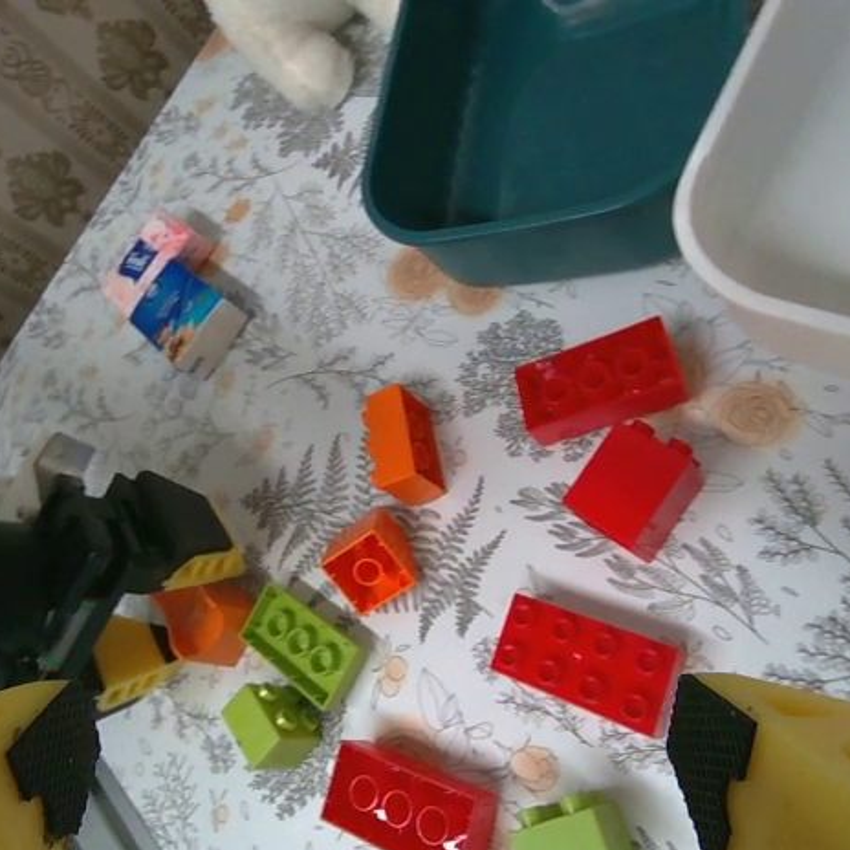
Seen in this image, does the light green studded brick at column 306, row 642 lie left or right of the gripper?
left
which way does the red studded bricks need to move to get to the light green studded brick at column 306, row 642? left or right?
left
